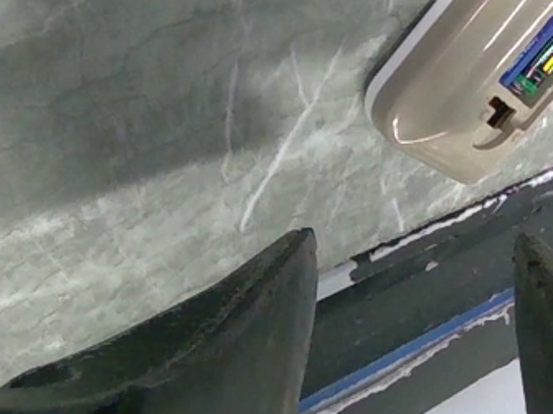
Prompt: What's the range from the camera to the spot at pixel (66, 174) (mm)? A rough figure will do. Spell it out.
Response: one hundred fifty-two millimetres

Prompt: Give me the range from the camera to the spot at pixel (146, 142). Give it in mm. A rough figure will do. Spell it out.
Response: one hundred fifty-five millimetres

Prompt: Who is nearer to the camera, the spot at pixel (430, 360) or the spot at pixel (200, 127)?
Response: the spot at pixel (200, 127)

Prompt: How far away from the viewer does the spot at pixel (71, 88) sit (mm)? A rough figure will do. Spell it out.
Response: one hundred forty millimetres

